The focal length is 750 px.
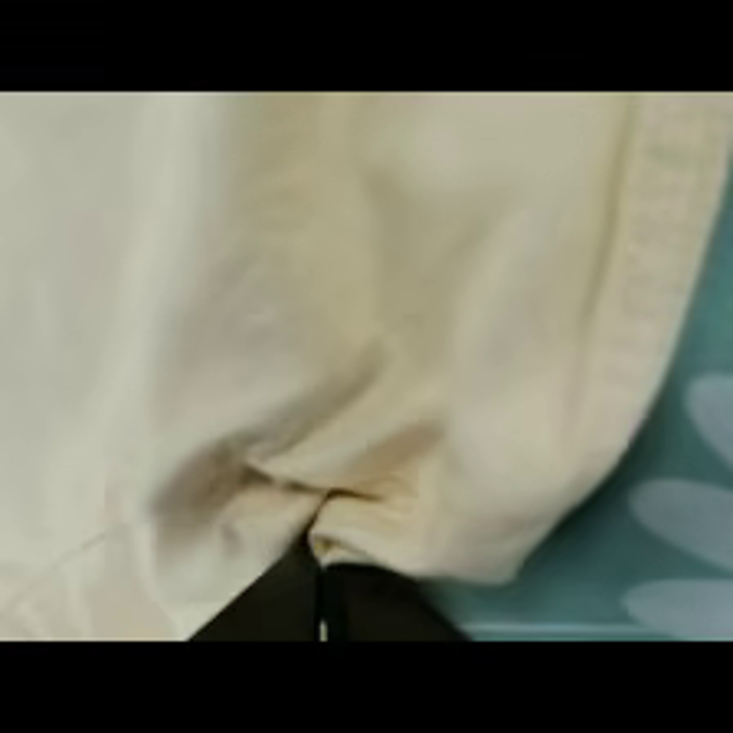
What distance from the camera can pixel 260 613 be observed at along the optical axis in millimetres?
140

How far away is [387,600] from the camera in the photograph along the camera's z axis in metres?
0.147
